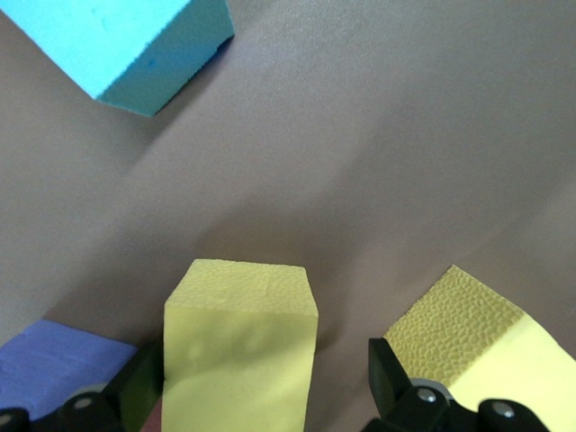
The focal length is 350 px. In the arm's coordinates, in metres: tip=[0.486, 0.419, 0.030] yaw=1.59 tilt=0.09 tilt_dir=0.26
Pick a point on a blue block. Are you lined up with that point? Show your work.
Blue block: pixel (55, 359)
Going straight down, the gripper lands at: (267, 344)
Gap right in the picture ≈ -0.103 m
Gap up in the picture ≈ -0.008 m
Picture right, in the arm's axes = (cos(yaw), sin(yaw)) = (cos(1.59), sin(1.59)) = (-0.019, 1.000)
Picture up, in the arm's axes = (-sin(yaw), cos(yaw)) = (-1.000, -0.019)
Move = gap right × picture right + gap up × picture up = -0.103 × (-0.019, 1.000) + (-0.008) × (-1.000, -0.019) = (0.010, -0.103) m
Target = tip + move = (0.486, 0.419) + (0.010, -0.103) = (0.496, 0.316) m
Distance to move = √(0.010² + (-0.103)²) = 0.103 m
Lined up (within 0.02 m)? 0.103 ≥ 0.02, so no
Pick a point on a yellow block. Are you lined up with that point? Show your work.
Yellow block: pixel (463, 337)
Going straight down, the gripper lands at: (267, 344)
Gap right in the picture ≈ 0.087 m
Gap up in the picture ≈ 0.007 m
Picture right, in the arm's axes = (cos(yaw), sin(yaw)) = (cos(1.59), sin(1.59)) = (-0.019, 1.000)
Picture up, in the arm's axes = (-sin(yaw), cos(yaw)) = (-1.000, -0.019)
Move = gap right × picture right + gap up × picture up = 0.087 × (-0.019, 1.000) + 0.007 × (-1.000, -0.019) = (-0.009, 0.087) m
Target = tip + move = (0.486, 0.419) + (-0.009, 0.087) = (0.477, 0.506) m
Distance to move = √((-0.009)² + 0.087²) = 0.087 m
Lined up (within 0.02 m)? 0.087 ≥ 0.02, so no
